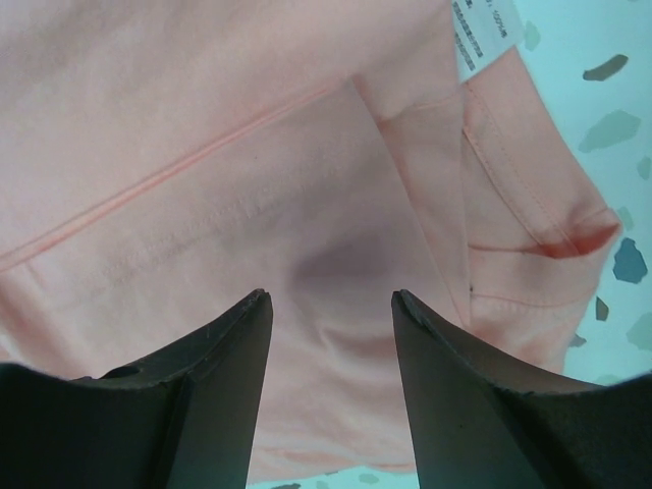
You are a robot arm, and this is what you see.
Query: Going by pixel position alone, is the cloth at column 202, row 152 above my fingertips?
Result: yes
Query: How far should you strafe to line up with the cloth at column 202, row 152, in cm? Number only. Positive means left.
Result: 5.0
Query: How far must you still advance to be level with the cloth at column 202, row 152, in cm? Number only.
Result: 4.7
